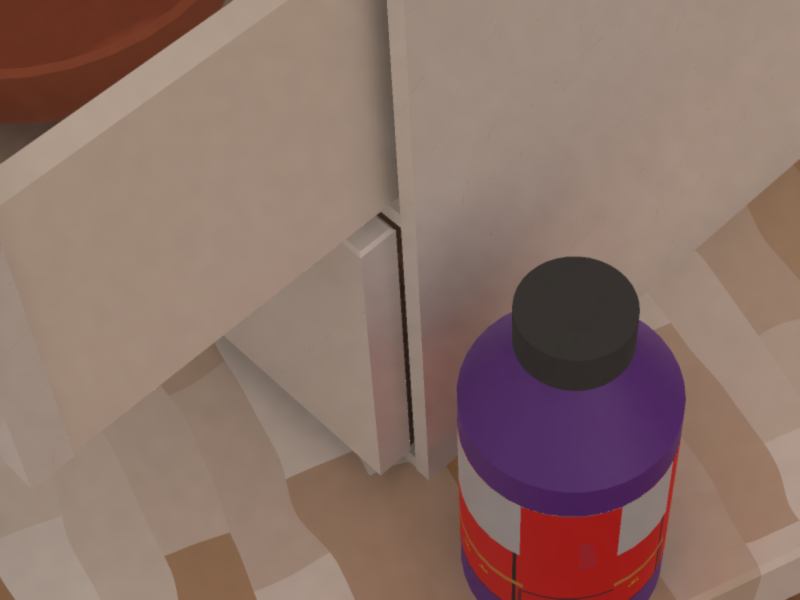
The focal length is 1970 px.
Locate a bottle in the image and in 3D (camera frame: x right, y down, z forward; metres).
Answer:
[567, 441], at (0.040, 0.034, 0.472)

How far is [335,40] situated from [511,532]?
0.147 meters

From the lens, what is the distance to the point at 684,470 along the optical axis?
57.7cm

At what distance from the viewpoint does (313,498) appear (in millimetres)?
576

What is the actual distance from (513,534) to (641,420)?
0.166 ft

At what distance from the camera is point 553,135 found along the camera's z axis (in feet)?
1.644

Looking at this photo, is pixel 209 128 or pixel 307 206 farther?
pixel 307 206

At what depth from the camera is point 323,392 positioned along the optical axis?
0.565m

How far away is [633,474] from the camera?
47.9 centimetres

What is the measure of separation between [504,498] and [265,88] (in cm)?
13.4

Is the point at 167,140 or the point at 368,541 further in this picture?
the point at 368,541

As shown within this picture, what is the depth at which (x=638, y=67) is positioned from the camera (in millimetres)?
513

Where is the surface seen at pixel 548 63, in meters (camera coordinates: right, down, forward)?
(0.036, -0.057, 0.476)

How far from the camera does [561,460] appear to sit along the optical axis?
1.556 feet

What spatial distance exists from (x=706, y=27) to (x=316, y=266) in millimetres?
124

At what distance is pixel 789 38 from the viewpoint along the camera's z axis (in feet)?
1.886

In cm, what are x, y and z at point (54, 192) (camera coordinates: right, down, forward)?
(-6.7, -2.1, 38.2)

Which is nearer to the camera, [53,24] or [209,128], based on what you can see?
[209,128]
